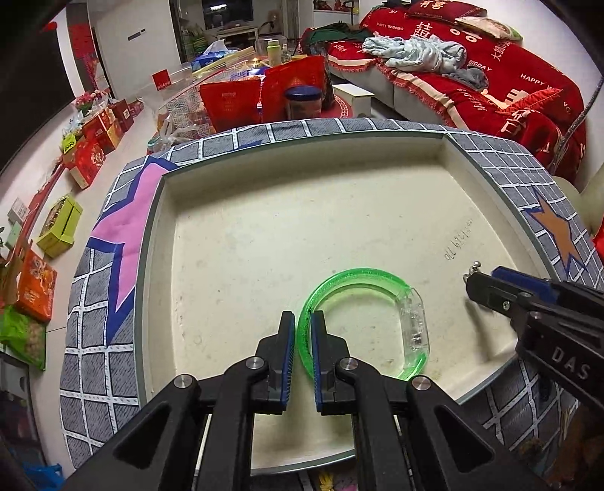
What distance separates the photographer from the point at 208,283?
147 mm

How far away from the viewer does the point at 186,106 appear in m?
0.471

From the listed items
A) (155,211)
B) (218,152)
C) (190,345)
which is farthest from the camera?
(218,152)

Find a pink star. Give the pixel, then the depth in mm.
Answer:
(124, 226), 180 mm

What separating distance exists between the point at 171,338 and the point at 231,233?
8.8cm

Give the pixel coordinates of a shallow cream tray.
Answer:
[264,234]

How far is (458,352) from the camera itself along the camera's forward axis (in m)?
0.116

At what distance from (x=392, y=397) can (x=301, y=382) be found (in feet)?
0.208

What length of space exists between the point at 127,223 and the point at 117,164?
1.865 m

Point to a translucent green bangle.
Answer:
(362, 272)

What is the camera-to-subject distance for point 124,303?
0.139 m

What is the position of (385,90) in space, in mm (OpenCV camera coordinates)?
(522, -1075, 1143)

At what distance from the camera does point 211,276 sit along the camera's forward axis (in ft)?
0.493

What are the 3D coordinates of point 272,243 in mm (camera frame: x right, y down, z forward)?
(-22, -11, 162)

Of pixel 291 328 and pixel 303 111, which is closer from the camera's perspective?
pixel 291 328

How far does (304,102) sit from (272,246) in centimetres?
48.7

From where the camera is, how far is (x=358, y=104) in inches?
50.14

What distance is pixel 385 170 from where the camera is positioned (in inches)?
8.01

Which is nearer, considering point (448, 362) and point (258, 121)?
point (448, 362)

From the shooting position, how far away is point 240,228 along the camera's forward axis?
17.0 cm
